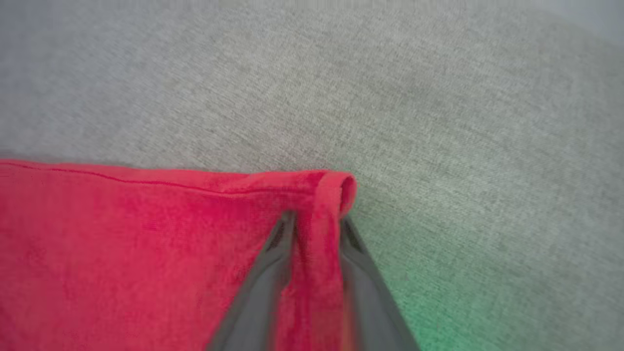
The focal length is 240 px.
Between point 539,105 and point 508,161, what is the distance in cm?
3.7

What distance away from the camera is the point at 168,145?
108mm

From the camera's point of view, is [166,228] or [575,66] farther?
[575,66]

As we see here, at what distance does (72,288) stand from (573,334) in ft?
0.640

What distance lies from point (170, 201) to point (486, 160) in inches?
5.24

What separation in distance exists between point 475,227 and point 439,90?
0.209 feet

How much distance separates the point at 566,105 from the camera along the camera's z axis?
4.45 inches

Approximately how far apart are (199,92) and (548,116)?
165mm

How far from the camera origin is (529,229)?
9.7cm

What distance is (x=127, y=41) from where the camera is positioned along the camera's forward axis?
0.404ft

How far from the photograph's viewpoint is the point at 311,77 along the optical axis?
11.5 cm

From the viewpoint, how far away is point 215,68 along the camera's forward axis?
117 mm

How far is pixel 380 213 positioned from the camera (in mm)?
99

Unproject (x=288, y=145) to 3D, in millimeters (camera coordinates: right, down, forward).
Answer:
(-10, -13, 106)

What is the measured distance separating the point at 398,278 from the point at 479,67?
0.108 meters

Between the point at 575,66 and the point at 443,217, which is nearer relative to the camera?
the point at 443,217

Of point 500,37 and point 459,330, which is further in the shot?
point 500,37

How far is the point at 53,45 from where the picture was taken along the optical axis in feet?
0.408

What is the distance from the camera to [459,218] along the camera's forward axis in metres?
0.098

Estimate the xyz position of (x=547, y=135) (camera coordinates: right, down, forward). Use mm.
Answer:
(109, -18, 108)

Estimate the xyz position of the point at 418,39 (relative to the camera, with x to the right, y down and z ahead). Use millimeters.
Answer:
(55, -69, 122)
